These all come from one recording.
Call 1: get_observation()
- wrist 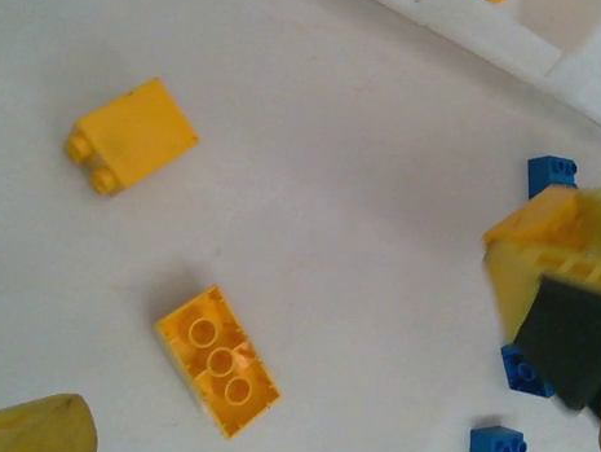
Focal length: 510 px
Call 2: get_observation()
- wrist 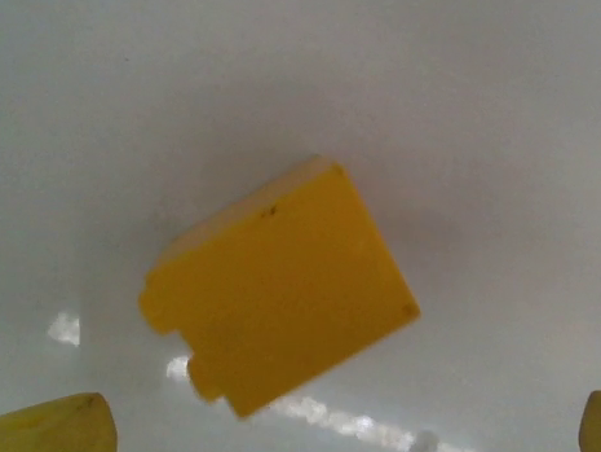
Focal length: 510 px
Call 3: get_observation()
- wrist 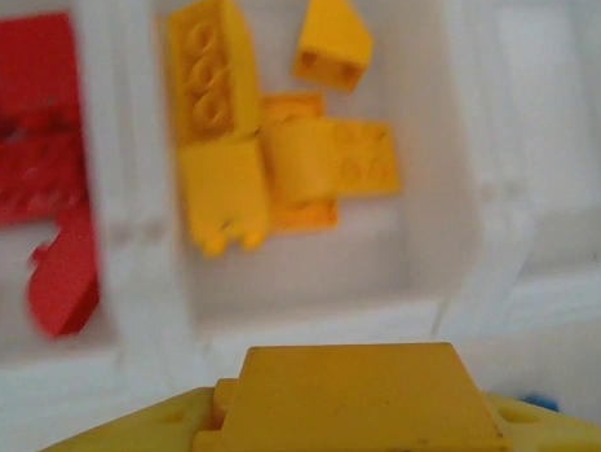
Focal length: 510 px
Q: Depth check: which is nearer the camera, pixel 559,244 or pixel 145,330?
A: Pixel 145,330.
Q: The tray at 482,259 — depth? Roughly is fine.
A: Around 175 mm.
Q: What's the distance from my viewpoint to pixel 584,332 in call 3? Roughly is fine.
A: Around 253 mm.
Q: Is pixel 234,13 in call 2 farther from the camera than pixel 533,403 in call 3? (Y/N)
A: N.
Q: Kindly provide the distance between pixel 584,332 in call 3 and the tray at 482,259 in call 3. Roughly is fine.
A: Around 122 mm.
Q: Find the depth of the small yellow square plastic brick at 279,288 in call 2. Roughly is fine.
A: Around 86 mm.
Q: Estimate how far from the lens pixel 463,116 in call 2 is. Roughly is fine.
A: Around 115 mm.
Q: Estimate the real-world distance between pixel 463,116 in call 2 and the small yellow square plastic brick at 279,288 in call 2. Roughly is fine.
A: Around 62 mm.
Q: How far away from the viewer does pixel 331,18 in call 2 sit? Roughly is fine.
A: Around 109 mm.
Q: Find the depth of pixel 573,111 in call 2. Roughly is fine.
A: Around 117 mm.
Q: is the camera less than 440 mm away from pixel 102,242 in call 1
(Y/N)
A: Y.
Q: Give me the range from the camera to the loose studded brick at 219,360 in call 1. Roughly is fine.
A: Around 230 mm.
